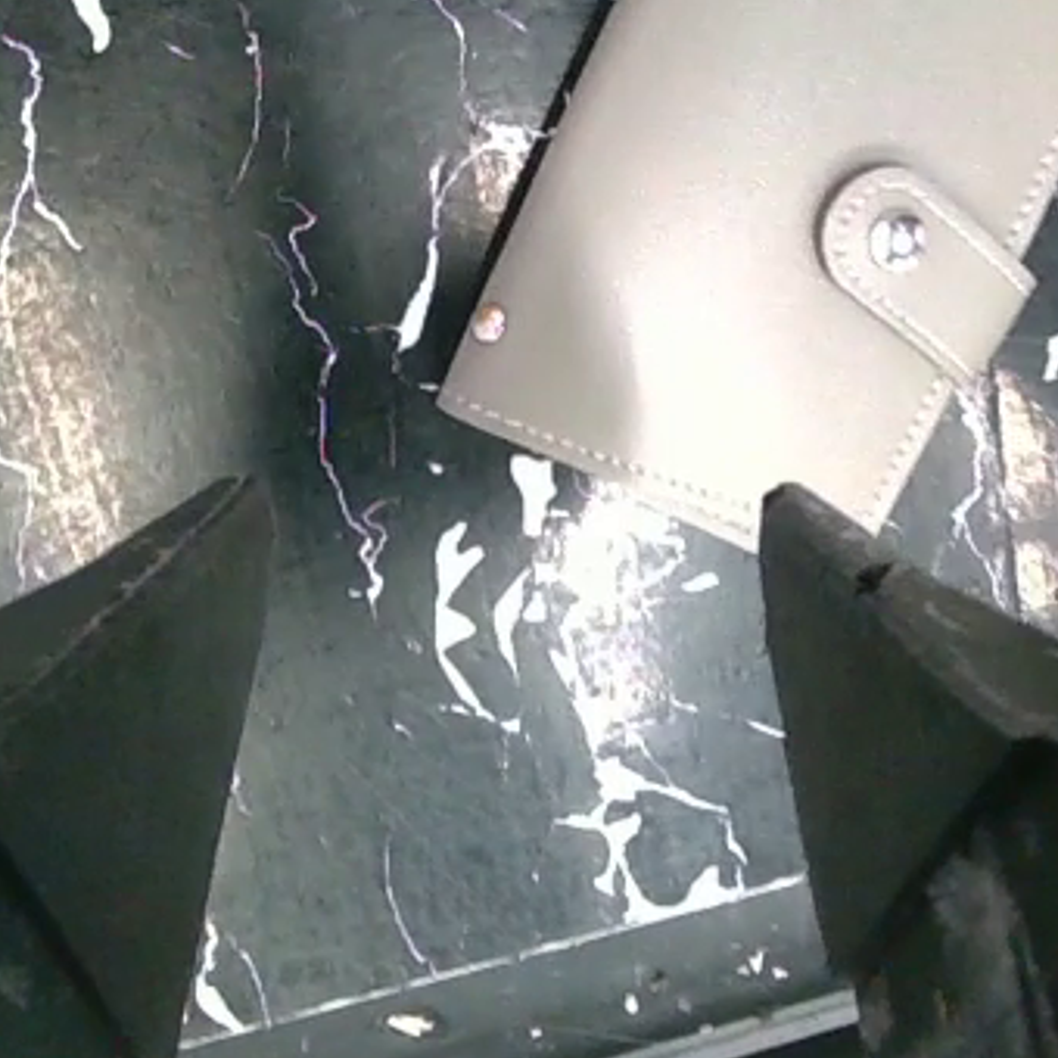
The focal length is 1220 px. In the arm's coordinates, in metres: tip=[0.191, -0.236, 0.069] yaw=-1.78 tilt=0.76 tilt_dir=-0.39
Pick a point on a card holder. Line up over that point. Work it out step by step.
Card holder: pixel (757, 269)
Where the gripper would land: (465, 436)
Gap right in the picture ≈ 0.046 m
Gap up in the picture ≈ 0.027 m
Picture right, in the arm's axes = (cos(yaw), sin(yaw)) = (cos(-1.78), sin(-1.78)) = (-0.208, -0.978)
Picture up, in the arm's axes = (-sin(yaw), cos(yaw)) = (0.978, -0.208)
Move = gap right * picture right + gap up * picture up = 0.046 * (-0.208, -0.978) + 0.027 * (0.978, -0.208) = (0.017, -0.051) m
Goal = tip + move = (0.191, -0.236) + (0.017, -0.051) = (0.208, -0.287) m
Length of the move = sqrt(0.017^2 + (-0.051)^2) = 0.054 m
Lined up already (within 0.02 m)? 0.054 >= 0.02, so no
